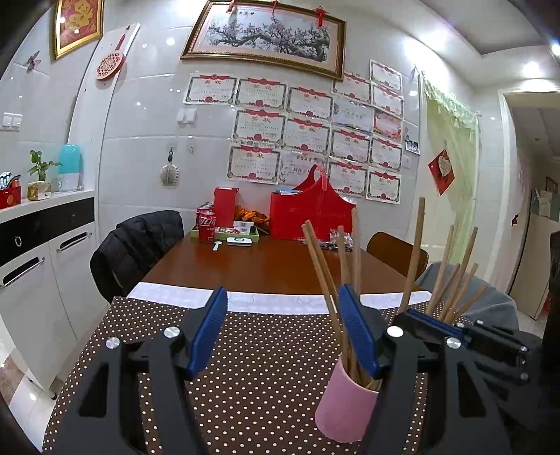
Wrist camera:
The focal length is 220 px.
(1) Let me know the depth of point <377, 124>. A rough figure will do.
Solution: 1156 mm.
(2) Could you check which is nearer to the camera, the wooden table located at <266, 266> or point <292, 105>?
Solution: The wooden table located at <266, 266>.
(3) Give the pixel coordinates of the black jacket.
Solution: <137, 245>
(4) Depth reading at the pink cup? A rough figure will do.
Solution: 147 mm.
